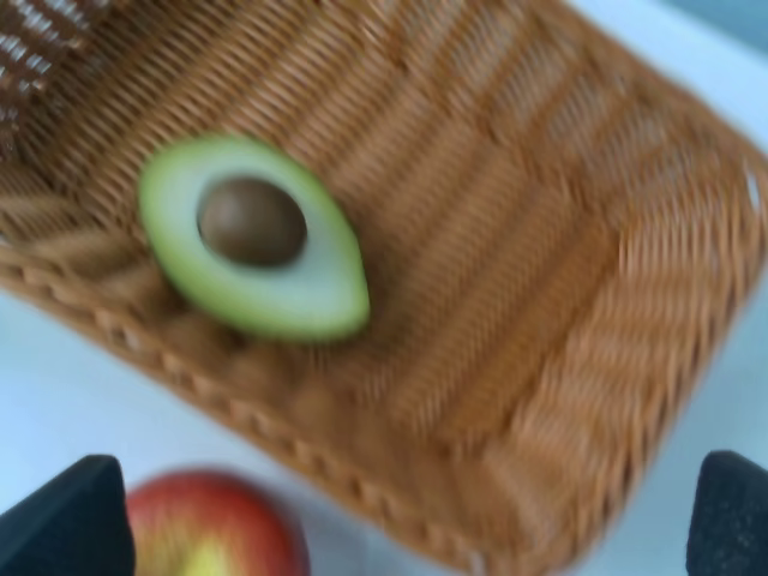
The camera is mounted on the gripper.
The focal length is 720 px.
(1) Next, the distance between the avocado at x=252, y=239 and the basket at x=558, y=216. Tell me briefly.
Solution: Around 13.5 cm, point to point.
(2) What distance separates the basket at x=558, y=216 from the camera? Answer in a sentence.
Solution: The depth is 30.8 cm.
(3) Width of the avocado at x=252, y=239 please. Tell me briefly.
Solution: Roughly 7.7 cm.
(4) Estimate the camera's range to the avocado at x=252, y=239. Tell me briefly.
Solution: 24.6 cm or so.
